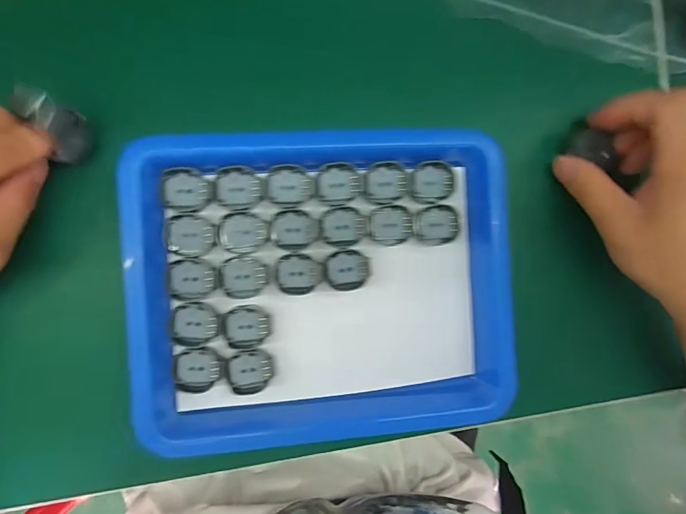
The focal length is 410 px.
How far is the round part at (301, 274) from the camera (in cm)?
24.3
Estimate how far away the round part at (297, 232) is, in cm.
24.2
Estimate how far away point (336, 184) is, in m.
0.243
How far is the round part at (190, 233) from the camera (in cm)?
23.6
